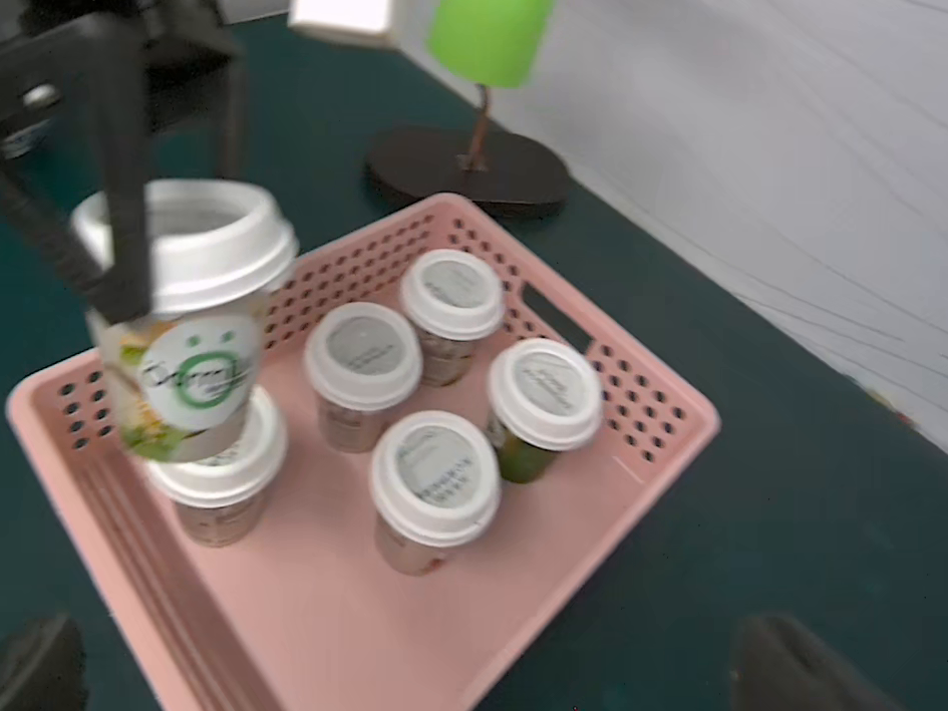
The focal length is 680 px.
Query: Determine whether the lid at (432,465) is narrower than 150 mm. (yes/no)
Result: yes
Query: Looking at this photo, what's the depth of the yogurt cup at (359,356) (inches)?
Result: 16.6 in
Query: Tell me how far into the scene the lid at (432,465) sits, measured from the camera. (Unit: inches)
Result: 14.9 in
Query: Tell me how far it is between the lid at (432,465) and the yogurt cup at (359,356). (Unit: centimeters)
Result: 8.0 cm
